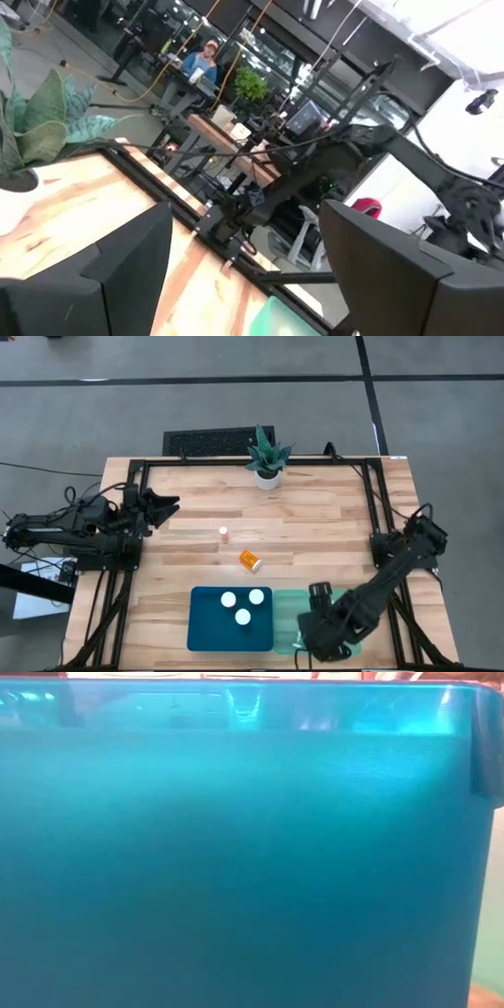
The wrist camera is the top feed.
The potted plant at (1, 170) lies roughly 42 centimetres from the fingertips.
